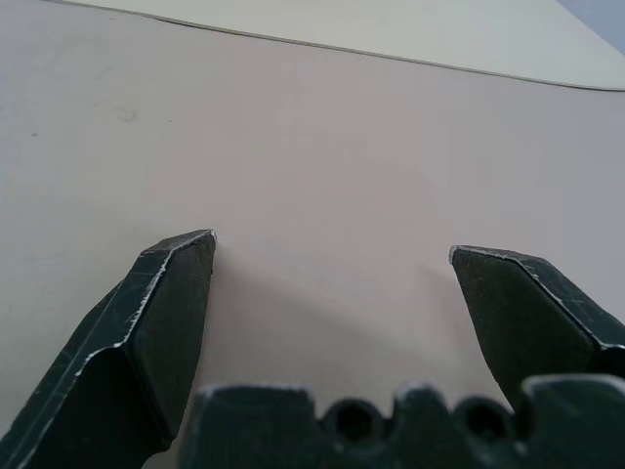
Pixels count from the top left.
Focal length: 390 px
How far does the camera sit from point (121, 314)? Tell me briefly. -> Around 60 mm.
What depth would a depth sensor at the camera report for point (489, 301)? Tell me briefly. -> Roughly 84 mm.
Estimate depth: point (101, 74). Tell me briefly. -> Looks like 140 mm.
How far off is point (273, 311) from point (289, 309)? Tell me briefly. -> About 4 mm, straight-line.
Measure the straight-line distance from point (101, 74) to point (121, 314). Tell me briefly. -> 116 mm or so.
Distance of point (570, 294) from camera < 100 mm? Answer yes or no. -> Yes.
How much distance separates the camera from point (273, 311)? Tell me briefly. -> Somewhere near 100 mm.
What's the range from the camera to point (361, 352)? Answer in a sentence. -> That's 98 mm.
